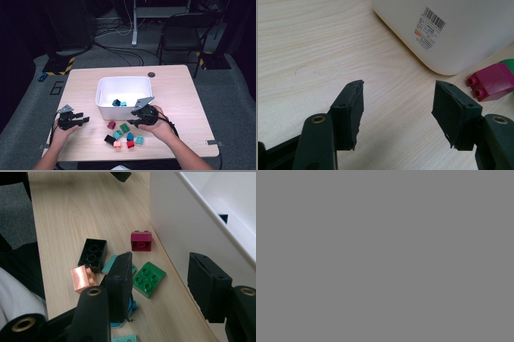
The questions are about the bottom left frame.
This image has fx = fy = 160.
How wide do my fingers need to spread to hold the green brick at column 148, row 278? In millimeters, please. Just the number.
33
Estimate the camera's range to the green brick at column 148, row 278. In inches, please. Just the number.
8.7
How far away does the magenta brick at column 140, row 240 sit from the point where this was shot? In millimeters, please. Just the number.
236
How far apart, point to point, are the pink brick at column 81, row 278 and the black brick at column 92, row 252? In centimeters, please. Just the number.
4.7
